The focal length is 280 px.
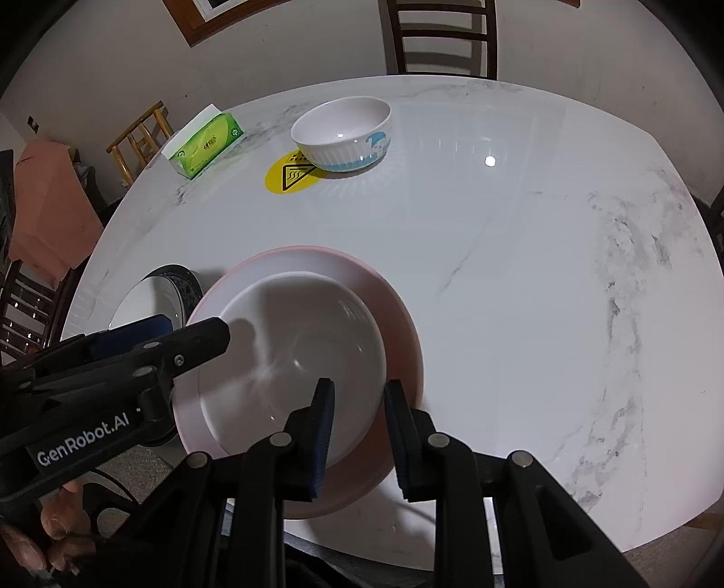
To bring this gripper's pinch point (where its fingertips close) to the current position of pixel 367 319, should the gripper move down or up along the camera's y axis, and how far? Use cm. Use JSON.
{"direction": "up", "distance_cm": 3.3}

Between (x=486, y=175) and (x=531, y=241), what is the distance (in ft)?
0.313

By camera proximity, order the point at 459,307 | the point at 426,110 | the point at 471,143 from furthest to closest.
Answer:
the point at 426,110, the point at 471,143, the point at 459,307

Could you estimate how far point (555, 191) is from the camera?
228 millimetres

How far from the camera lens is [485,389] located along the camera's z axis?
0.181 metres

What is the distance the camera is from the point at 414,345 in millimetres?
122

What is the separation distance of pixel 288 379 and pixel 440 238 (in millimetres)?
174

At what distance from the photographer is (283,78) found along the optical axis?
830 mm

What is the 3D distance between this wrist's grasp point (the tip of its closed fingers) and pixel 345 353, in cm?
3.5

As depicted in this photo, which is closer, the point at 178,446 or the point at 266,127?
the point at 178,446

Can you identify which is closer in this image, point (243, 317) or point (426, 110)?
point (243, 317)

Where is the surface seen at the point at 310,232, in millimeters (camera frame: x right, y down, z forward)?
(-47, -81, 271)

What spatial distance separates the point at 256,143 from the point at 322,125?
0.551 ft

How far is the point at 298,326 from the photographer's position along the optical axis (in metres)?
0.174

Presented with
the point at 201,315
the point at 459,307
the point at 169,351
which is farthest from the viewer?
the point at 459,307

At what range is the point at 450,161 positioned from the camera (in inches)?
10.69

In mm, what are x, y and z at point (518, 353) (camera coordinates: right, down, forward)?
(122, 31, 184)

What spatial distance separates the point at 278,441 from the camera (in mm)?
75

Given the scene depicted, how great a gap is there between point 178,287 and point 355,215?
0.194 metres

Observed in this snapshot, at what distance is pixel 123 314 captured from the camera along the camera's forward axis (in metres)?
0.253

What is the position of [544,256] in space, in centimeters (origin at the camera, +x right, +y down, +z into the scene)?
(16.9, -5.1, 20.6)

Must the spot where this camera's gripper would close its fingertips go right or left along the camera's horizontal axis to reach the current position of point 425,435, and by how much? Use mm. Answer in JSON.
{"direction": "right", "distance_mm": 21}

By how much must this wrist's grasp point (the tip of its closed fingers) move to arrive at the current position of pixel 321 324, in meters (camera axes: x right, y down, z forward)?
(-0.023, -0.029, 0.038)

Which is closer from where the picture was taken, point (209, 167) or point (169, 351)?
point (169, 351)

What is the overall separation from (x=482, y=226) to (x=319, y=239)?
157mm

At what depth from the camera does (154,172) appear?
493 mm

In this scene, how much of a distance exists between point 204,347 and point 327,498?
0.089 metres
